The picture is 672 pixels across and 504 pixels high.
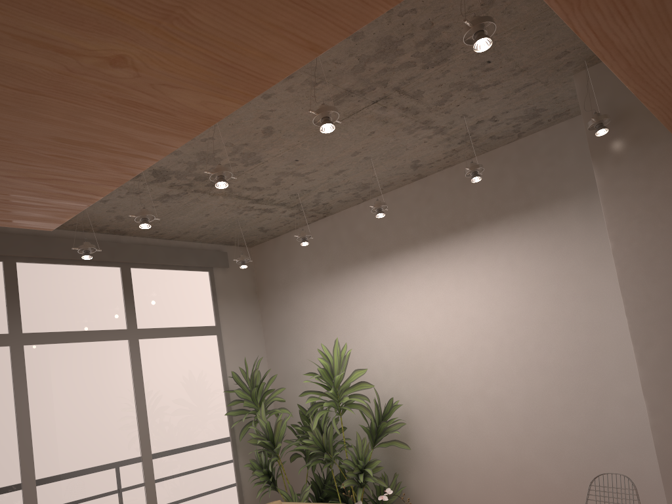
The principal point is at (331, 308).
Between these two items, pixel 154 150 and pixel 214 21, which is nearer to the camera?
pixel 214 21

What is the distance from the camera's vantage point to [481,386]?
486 cm

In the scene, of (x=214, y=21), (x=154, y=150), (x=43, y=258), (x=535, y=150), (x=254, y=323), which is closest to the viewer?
(x=214, y=21)

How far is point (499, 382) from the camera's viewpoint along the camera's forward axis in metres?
4.75

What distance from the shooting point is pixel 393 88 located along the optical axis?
3.47m

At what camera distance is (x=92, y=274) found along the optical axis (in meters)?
5.22

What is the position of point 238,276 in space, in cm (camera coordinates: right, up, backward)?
(-105, 36, -652)

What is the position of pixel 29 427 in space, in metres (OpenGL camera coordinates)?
(-2.38, -0.94, -4.56)

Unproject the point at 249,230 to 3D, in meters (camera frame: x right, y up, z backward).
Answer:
(-0.85, 0.81, -6.01)

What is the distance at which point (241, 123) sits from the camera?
3621mm

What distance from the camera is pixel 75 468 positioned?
477 cm

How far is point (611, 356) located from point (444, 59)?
7.94 feet

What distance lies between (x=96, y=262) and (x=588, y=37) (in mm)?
4460

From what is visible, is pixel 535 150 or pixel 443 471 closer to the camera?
pixel 535 150

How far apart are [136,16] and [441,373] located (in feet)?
13.9

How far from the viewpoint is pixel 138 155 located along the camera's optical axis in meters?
2.04

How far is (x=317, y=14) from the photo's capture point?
4.64 ft

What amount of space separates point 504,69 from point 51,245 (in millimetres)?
3842

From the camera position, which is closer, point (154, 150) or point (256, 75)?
point (256, 75)

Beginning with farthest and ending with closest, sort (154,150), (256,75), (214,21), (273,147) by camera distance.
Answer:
(273,147), (154,150), (256,75), (214,21)

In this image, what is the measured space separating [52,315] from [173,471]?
179cm

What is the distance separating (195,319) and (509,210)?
324cm

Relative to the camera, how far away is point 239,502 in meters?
5.91
